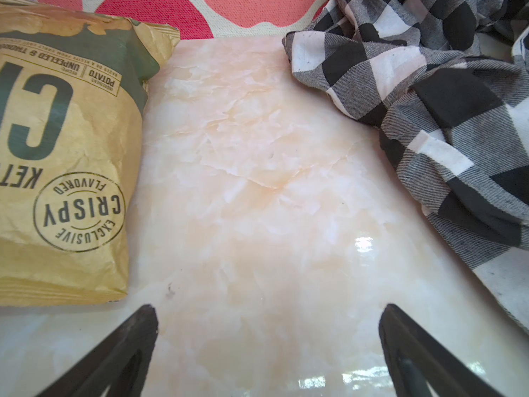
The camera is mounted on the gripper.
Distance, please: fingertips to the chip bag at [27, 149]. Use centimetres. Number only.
16.2
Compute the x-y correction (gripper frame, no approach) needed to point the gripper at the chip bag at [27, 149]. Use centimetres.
left by 14.1, then up by 4.2
